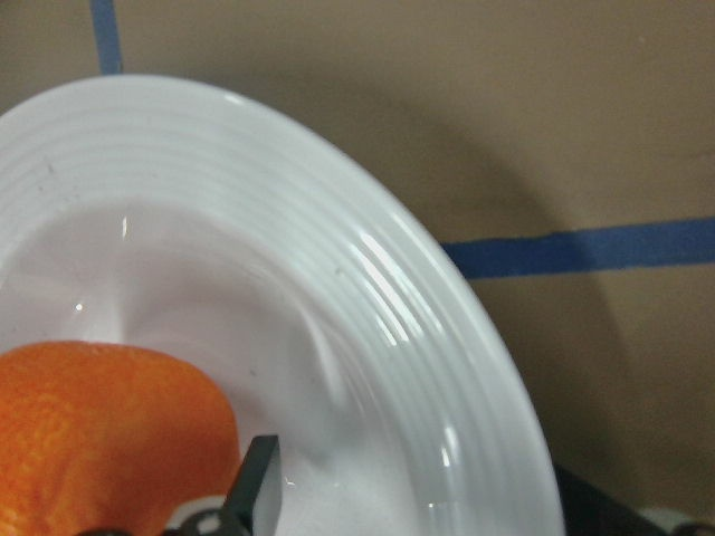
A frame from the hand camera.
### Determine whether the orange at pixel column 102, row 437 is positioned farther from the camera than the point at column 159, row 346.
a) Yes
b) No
b

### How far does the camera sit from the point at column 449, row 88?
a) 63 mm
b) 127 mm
b

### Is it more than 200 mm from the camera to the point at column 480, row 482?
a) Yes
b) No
b

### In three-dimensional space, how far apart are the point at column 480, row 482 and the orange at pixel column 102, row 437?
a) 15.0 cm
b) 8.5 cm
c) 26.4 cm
b

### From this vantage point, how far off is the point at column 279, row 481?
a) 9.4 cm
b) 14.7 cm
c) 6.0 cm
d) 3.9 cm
b

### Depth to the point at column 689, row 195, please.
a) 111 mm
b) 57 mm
a

